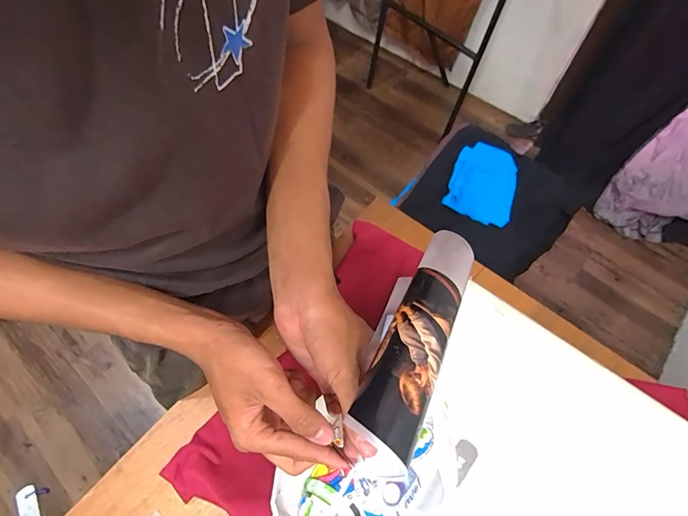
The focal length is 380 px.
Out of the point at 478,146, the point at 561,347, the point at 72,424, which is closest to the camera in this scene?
the point at 561,347

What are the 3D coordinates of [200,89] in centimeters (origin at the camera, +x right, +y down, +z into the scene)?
(-8.3, -9.8, 22.0)

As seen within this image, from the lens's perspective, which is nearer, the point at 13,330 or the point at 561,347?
the point at 561,347

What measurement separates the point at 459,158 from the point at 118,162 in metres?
0.990

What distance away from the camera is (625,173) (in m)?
1.657

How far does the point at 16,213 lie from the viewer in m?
0.210

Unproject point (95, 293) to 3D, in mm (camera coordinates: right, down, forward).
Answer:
(-202, 29, 307)

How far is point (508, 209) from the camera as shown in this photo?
0.994 metres

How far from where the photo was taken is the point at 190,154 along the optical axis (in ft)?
0.782

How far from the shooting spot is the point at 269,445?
0.953 feet

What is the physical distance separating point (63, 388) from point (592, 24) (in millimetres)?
2424

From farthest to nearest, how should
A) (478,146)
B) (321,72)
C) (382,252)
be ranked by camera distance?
1. (478,146)
2. (382,252)
3. (321,72)

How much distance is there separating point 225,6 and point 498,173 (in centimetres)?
97.7

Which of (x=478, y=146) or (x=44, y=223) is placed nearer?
(x=44, y=223)

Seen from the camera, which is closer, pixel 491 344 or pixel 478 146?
pixel 491 344

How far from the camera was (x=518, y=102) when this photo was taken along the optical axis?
6.096ft

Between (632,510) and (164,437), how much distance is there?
0.624 m

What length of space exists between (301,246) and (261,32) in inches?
6.09

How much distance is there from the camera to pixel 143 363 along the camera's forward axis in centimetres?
55.1

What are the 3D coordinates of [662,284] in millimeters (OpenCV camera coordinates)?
(1342, 113, 1591)

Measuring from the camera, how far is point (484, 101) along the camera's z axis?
1.995 metres

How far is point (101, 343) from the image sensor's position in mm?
1463

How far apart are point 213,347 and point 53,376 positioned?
4.977 ft
